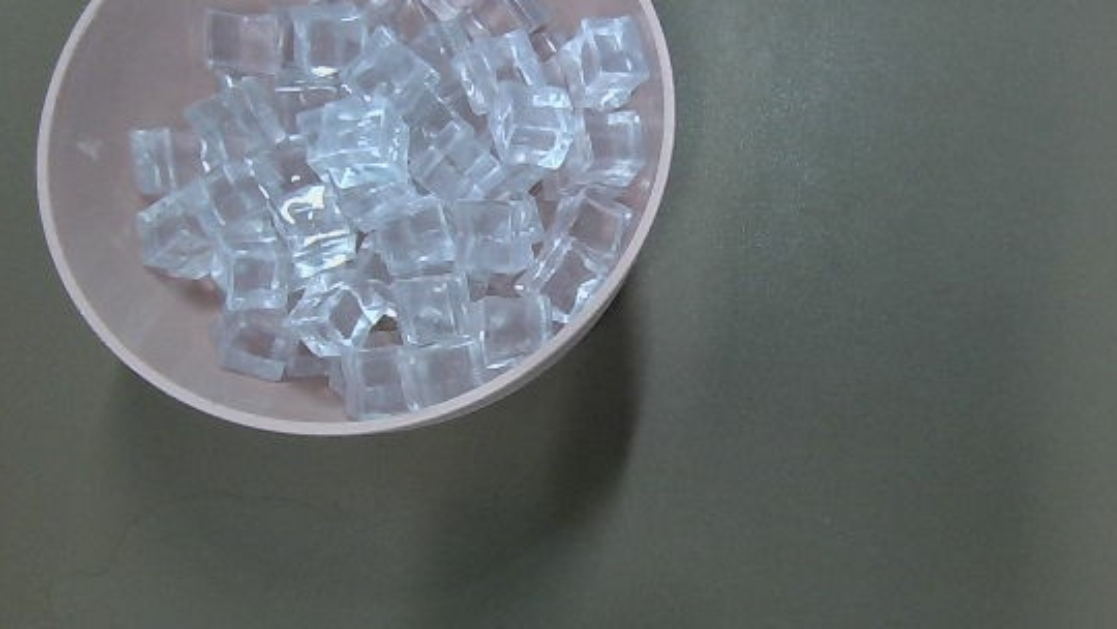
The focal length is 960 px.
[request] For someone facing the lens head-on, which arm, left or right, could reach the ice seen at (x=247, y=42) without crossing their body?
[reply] Right
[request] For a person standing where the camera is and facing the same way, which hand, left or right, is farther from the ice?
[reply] Right
